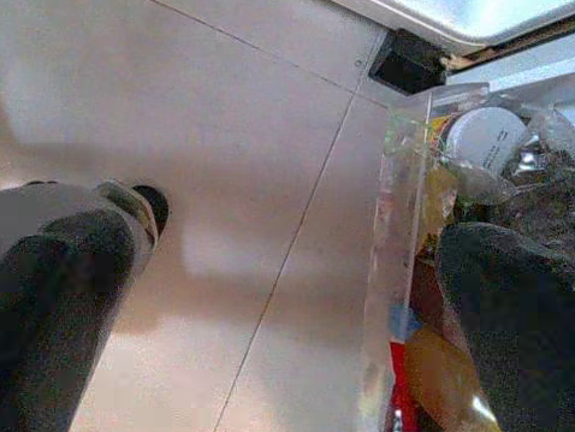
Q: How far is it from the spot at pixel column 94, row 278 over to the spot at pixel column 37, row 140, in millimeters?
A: About 552 millimeters
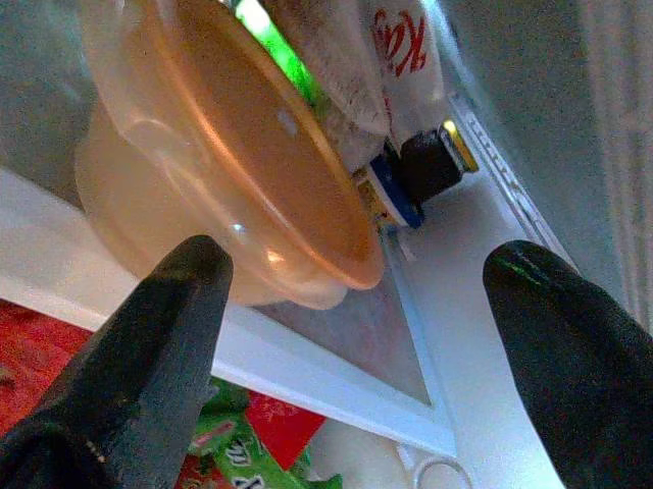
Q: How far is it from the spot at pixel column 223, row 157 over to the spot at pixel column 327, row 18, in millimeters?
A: About 196 millimeters
